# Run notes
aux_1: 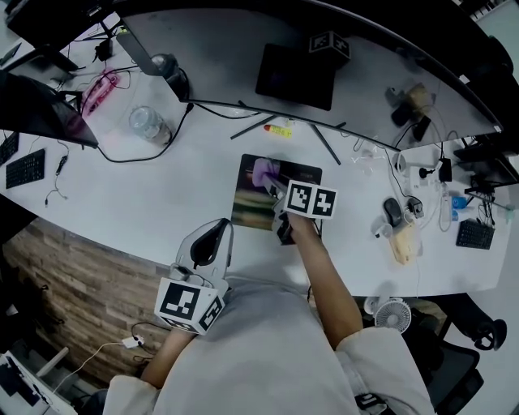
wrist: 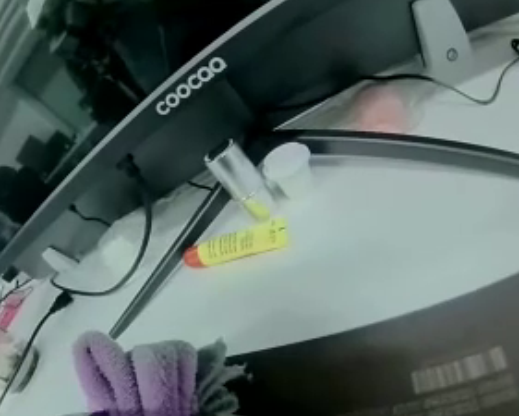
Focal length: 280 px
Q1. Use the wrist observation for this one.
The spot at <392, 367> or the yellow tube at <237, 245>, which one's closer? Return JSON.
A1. {"estimate": "spot at <392, 367>"}

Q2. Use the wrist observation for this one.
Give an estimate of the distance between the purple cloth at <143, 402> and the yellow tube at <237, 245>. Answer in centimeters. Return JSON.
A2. {"estimate_cm": 12.9}

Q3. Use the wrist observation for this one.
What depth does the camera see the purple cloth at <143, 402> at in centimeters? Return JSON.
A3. {"estimate_cm": 7.9}

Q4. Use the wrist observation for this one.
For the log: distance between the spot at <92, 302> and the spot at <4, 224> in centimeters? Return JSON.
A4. {"estimate_cm": 14.0}

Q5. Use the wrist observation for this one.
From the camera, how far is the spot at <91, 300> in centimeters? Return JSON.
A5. {"estimate_cm": 27.4}

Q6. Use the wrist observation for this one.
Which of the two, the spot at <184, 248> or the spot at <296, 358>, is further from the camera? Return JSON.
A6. {"estimate": "spot at <184, 248>"}

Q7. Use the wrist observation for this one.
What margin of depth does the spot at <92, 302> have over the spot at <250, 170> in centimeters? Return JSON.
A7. {"estimate_cm": 7.3}

